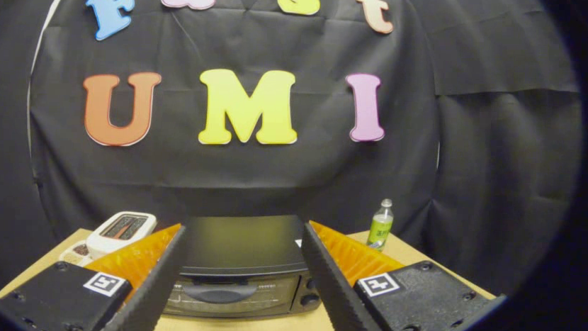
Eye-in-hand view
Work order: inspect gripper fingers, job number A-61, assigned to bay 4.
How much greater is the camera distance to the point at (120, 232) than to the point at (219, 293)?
Just about 10.3 cm.
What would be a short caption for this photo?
Robot gripper facing a tabletop oven
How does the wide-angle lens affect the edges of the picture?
Curved distortion and dark corners
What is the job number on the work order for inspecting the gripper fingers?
A-61
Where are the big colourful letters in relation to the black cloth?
The letters are on the black cloth that hangs behind the table.
